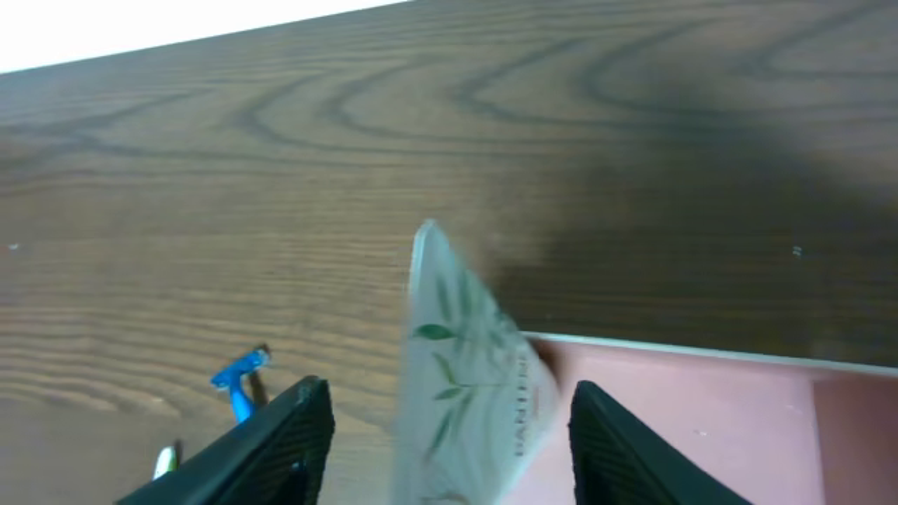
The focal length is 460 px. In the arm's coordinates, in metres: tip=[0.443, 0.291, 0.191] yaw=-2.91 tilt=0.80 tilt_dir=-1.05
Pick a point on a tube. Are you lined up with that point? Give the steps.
Tube: at (470, 372)
Going straight down, the gripper lands at: (449, 417)
Gap right in the image ≈ 0.001 m
Gap up in the image ≈ 0.010 m
Image right, in the arm's axes = (cos(yaw), sin(yaw)) = (cos(-2.91), sin(-2.91)) = (-0.973, -0.230)
Image up, in the arm's axes = (-sin(yaw), cos(yaw)) = (0.230, -0.973)
Move = gap right × image right + gap up × image up = 0.001 × (-0.973, -0.230) + 0.010 × (0.230, -0.973) = (0.001, -0.010) m
Goal = tip + move = (0.443, 0.291) + (0.001, -0.010) = (0.444, 0.281) m
Length of the move = √(0.001² + (-0.010)²) = 0.010 m
Lined up (within 0.02 m)? 0.010 < 0.02, so yes
